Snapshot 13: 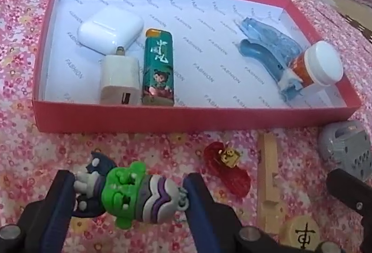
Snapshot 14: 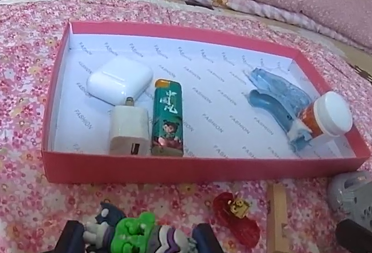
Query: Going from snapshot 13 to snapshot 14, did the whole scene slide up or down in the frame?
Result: down
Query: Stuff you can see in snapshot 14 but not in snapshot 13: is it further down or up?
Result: up
